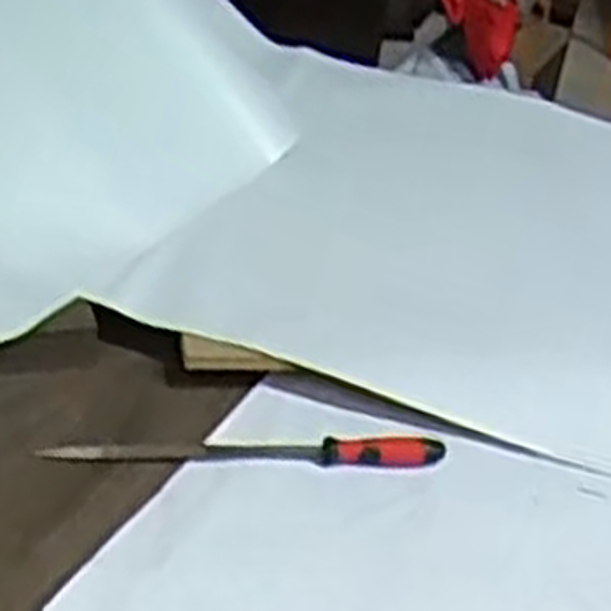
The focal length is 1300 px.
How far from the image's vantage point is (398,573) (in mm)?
567

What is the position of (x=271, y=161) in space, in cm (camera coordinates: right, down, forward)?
(-2.2, -8.9, 82.9)

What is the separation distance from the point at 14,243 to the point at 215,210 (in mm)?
129

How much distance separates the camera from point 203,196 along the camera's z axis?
0.80 meters

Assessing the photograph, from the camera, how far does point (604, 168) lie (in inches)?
36.63

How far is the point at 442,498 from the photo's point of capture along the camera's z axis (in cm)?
61.1

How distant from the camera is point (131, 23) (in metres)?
0.80

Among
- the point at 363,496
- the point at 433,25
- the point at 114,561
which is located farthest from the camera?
the point at 433,25

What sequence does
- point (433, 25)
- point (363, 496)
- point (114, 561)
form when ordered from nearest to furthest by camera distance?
point (114, 561), point (363, 496), point (433, 25)

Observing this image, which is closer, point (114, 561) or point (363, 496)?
point (114, 561)

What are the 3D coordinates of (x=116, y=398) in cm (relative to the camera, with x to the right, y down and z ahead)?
(-9.7, 4.8, 65.9)

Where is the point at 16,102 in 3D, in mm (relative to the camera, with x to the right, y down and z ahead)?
(-165, -115, 749)

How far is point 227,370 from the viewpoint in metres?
0.66

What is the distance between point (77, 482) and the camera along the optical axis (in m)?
0.60

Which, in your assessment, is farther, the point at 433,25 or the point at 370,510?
the point at 433,25

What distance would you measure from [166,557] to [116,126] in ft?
1.06

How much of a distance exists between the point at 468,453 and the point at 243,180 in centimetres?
26.0

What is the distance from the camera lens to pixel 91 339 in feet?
2.19

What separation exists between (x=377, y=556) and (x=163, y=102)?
34.9 centimetres

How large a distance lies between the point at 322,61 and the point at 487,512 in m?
0.45

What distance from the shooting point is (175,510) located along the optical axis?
0.58 m

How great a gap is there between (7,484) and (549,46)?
161.5 centimetres
